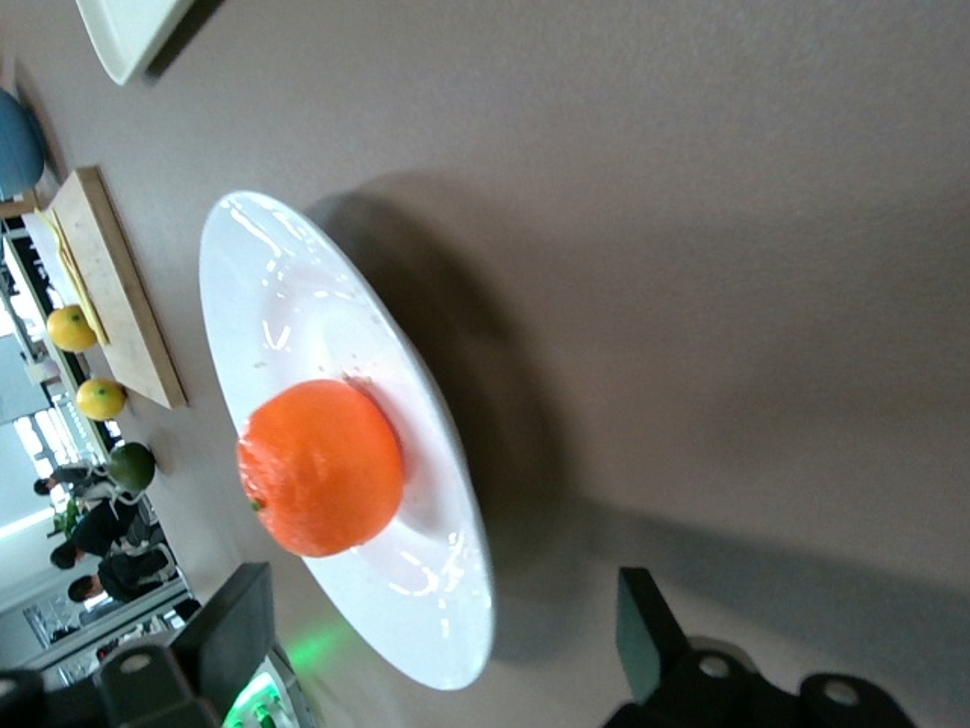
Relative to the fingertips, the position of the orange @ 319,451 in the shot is higher.
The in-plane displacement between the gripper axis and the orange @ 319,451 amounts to 0.054 meters to the left and 0.019 meters up.
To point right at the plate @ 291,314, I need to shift 0.080 meters to the left and 0.071 meters up.
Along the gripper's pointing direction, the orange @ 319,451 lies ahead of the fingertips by 0.067 meters.
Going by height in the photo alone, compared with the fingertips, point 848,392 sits higher.
